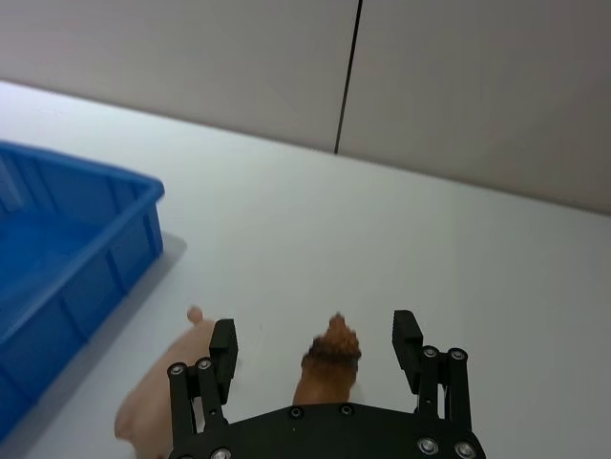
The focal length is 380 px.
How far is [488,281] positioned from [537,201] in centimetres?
18.0

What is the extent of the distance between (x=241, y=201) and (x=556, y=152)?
0.37 metres

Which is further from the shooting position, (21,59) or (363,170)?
(21,59)

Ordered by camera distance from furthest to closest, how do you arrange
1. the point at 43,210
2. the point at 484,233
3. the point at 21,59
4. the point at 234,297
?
1. the point at 21,59
2. the point at 484,233
3. the point at 43,210
4. the point at 234,297

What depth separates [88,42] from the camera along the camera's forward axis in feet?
1.71

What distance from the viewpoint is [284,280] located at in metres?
0.34

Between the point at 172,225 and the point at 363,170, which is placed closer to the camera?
the point at 172,225

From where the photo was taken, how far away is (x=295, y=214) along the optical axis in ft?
1.34

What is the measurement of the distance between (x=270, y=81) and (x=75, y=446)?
424 mm

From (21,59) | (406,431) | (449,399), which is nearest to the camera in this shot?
(406,431)

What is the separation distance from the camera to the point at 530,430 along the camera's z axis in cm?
25.9

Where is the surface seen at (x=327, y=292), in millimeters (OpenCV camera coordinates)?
(22, 55, 335)

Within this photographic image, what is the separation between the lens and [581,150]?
42.5 cm

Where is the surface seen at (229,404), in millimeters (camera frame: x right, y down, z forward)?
(-50, 117, 251)

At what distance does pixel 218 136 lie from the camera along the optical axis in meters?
0.51

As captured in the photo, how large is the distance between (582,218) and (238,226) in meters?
0.41

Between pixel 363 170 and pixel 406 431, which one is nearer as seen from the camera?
pixel 406 431

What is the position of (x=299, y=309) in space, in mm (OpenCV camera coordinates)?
(-3, 67, 318)

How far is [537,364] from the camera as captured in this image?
0.30m

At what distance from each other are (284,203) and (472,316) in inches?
8.68

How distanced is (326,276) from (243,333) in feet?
0.31

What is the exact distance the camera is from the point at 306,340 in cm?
29.5

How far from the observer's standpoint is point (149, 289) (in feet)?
1.03
